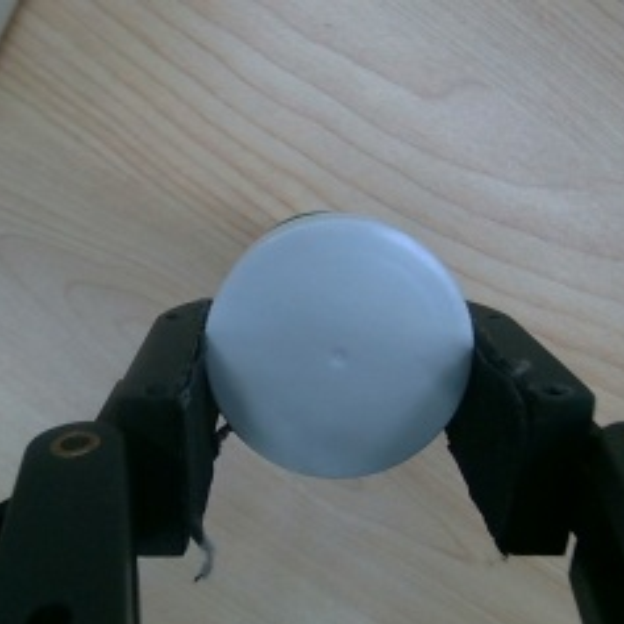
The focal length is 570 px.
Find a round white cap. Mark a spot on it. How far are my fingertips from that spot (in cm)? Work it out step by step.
Where the fingertips would meet: pixel (328, 348), depth ≈ 11.2 cm
Round white cap: pixel (340, 333), depth ≈ 8.6 cm
Forward = object depth - fingertip depth = 8.6 - 11.2 = -2.6 cm
Right of the fingertips ≈ 0.0 cm
Down from the fingertips ≈ -0.4 cm
Straight-line distance = √(forward² + right² + down²) = √((-2.6)² + 0.0² + (-0.4)²) = 2.6 cm
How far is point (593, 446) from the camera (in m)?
0.07
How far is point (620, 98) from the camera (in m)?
0.17
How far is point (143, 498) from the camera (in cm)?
7.6
